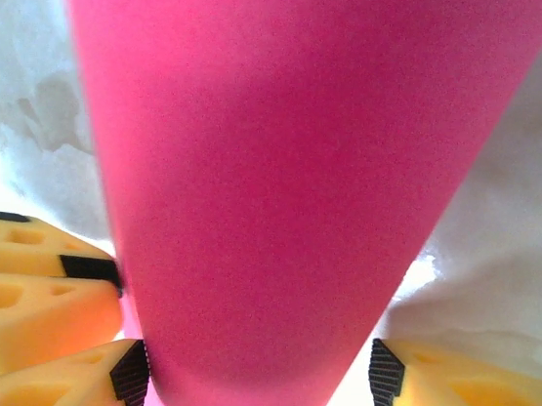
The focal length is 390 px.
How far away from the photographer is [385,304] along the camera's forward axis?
8.9cm

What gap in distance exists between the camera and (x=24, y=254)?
105 mm

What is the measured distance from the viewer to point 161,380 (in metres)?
0.103

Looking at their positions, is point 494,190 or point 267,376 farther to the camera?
point 267,376

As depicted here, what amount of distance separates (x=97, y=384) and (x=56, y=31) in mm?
110

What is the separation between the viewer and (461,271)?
8.1 cm

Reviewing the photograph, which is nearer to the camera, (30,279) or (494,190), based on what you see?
(494,190)

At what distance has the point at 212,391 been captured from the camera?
0.319ft

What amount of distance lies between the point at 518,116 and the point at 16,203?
200mm

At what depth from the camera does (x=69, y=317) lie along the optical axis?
0.090m

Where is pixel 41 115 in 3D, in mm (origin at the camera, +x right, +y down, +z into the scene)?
(-87, -33, 141)

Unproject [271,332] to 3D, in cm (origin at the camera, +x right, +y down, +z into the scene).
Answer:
(0.0, 2.9, 8.5)

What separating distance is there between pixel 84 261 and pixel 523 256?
0.362ft

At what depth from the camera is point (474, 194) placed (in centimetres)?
7.5

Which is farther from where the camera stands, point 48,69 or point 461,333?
point 48,69

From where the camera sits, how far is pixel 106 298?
0.329 ft

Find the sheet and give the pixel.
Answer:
(276,169)

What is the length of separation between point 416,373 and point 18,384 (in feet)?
0.239
